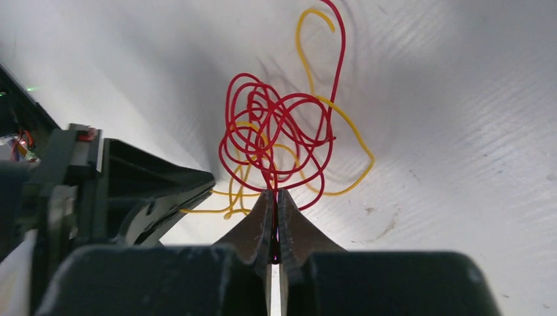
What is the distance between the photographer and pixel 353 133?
164 mm

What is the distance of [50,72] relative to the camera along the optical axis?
29.1 cm

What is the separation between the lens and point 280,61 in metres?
0.168

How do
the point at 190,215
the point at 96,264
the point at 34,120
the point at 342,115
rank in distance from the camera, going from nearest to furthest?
the point at 96,264
the point at 342,115
the point at 190,215
the point at 34,120

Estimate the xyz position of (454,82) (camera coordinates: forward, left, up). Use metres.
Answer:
(0.131, -0.082, 0.036)

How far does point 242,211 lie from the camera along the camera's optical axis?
235 millimetres

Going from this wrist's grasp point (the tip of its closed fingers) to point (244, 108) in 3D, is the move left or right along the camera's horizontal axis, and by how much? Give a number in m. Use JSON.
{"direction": "left", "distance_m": 0.022}

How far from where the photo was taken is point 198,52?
0.193 metres

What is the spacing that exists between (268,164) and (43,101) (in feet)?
0.977

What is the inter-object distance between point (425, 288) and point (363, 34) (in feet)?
0.452

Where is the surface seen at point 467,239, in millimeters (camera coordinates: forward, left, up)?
(157, -106, -44)

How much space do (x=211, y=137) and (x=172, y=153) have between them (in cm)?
5.3

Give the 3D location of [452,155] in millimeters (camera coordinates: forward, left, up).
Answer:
(144, -89, 3)

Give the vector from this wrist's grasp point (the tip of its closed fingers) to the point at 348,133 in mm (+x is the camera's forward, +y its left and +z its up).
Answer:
(16, -42, 33)

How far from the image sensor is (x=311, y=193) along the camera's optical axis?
0.639 ft

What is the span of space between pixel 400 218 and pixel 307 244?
0.116m

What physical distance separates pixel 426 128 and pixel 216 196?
0.169 m

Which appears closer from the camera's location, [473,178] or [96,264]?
[96,264]

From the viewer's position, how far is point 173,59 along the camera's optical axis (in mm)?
205

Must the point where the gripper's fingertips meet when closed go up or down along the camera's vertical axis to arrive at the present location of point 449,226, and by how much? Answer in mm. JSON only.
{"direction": "down", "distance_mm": 20}

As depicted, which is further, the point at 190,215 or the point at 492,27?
the point at 190,215

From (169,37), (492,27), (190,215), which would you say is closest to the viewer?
(492,27)

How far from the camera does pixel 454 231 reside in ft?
0.522

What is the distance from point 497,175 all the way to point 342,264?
0.146 meters

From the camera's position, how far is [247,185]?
21.9 centimetres

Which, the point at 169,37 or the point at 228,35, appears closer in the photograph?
the point at 228,35

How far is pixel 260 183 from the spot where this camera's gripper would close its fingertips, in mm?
64
